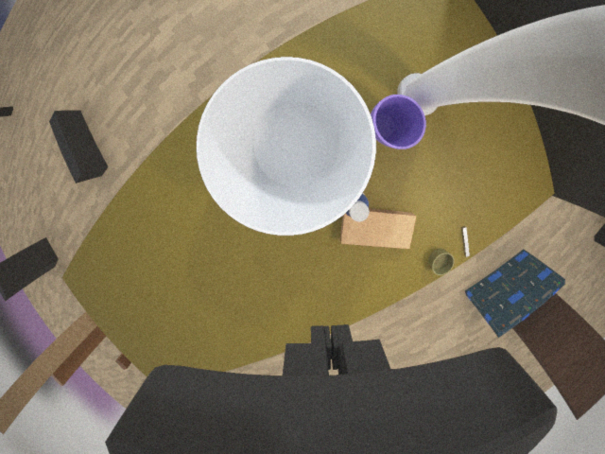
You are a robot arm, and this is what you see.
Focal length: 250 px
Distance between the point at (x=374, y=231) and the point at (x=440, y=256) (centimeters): 20 centimeters
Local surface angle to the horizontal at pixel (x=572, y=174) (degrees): 90°
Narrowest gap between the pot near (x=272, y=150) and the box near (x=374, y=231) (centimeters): 6 centimeters
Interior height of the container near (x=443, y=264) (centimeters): 3 centimeters
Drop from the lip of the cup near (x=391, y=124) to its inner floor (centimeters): 12 centimeters
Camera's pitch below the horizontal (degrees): 70°
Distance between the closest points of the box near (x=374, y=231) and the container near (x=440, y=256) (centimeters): 7 centimeters
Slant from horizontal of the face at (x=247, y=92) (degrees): 83°
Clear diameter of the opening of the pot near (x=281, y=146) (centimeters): 23 centimeters
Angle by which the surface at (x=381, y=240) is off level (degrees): 0°
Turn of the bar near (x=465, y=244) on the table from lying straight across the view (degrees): 68°
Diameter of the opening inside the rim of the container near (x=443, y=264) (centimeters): 5 centimeters
